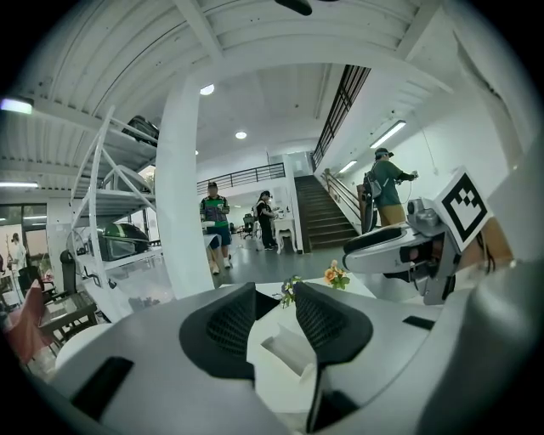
Compared with the point at (278, 132), the point at (217, 165) is farther from the lens by 3.3 ft.
The point at (369, 116) and the point at (278, 132) are 15.4 ft apart.
From where the picture was taken, the point at (378, 139) is about 6.8 ft away.
The point at (365, 132) sits 7.5 ft from the camera.
The estimated depth of the point at (369, 116) from the camera is 5.8 ft.
The point at (337, 300) is at a depth of 0.2 ft.
